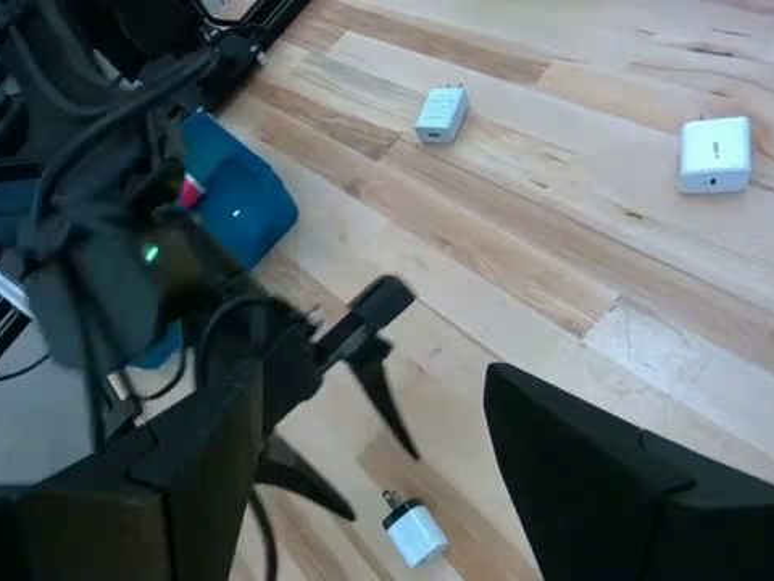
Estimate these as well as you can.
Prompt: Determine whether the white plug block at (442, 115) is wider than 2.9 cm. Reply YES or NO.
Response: YES

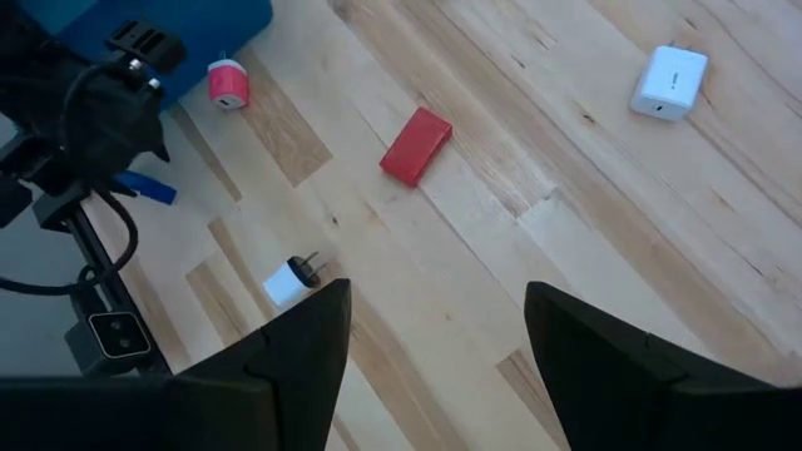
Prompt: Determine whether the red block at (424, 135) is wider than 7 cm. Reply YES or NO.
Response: NO

